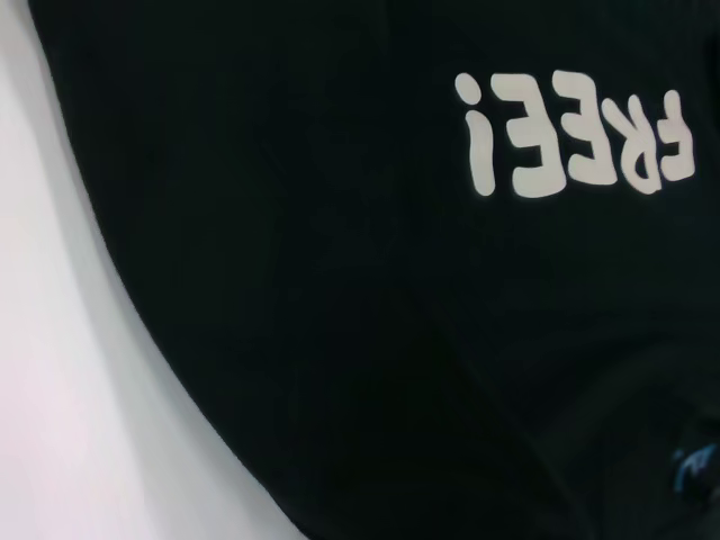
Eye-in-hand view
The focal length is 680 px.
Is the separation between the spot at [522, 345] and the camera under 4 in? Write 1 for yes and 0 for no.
0
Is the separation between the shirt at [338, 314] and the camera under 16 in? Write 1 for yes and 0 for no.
1
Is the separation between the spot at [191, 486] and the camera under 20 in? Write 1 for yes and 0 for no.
1
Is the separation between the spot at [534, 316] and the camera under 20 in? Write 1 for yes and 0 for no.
1
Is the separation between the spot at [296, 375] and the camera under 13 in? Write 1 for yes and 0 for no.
1
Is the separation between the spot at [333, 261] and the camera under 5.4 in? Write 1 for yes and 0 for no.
0
